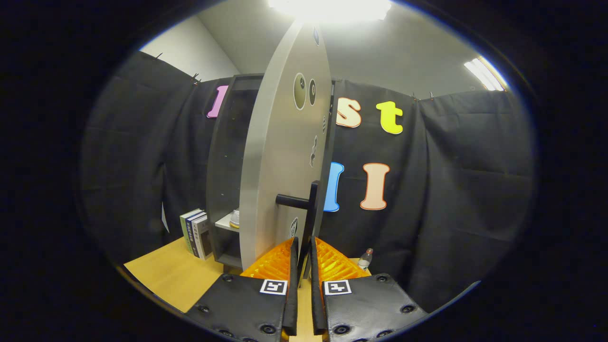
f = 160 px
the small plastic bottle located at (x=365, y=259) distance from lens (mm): 472
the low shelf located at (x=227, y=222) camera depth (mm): 518
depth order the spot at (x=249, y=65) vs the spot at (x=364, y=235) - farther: spot at (x=249, y=65)
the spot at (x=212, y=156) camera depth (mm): 459
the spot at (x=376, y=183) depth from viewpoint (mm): 857
